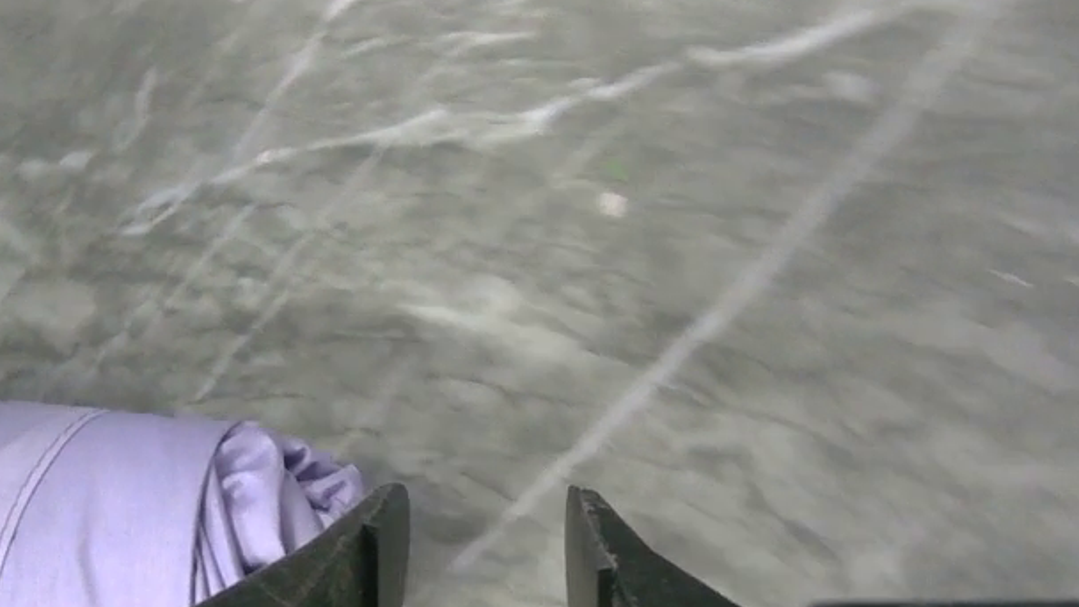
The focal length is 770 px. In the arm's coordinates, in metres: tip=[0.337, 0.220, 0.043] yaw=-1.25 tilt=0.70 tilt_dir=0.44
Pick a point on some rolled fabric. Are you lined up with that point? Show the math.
Rolled fabric: pixel (15, 512)
Where the gripper would land if it went straight down: (506, 463)
Gap right in the image ~ -0.092 m
Gap up in the image ~ -0.002 m
Image right, in the arm's axes = (cos(yaw), sin(yaw)) = (cos(-1.25), sin(-1.25)) = (0.315, -0.949)
Image up, in the arm's axes = (-sin(yaw), cos(yaw)) = (0.949, 0.315)
Move = gap right * image right + gap up * image up = -0.092 * (0.315, -0.949) + (-0.002) * (0.949, 0.315) = (-0.031, 0.087) m
New position = tip + move = (0.337, 0.220) + (-0.031, 0.087) = (0.306, 0.307) m
Length of the move = sqrt((-0.031)**2 + 0.087**2) = 0.092 m
Lined up (within 0.02 m)? 0.092 >= 0.02, so no
